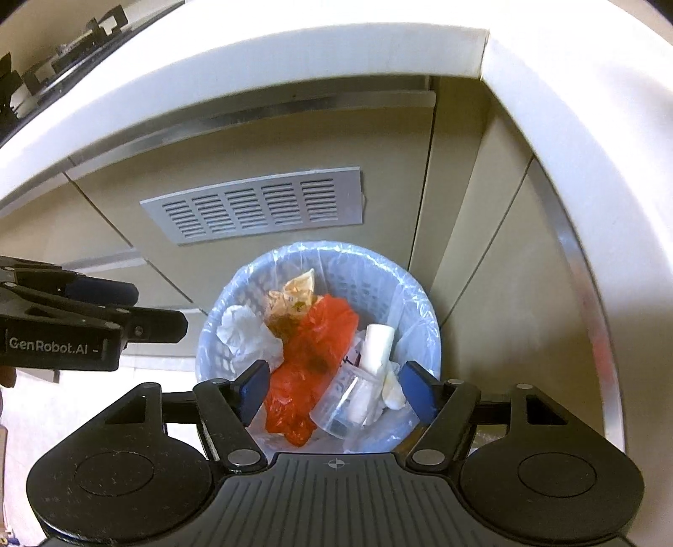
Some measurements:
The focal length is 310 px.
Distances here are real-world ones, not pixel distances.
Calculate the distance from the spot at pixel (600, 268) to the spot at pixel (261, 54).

20.3 cm.

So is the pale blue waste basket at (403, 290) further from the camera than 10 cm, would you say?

Yes.

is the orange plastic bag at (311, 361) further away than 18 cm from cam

Yes.

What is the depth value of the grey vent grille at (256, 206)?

30.1 cm.

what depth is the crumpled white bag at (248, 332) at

32.2 cm.

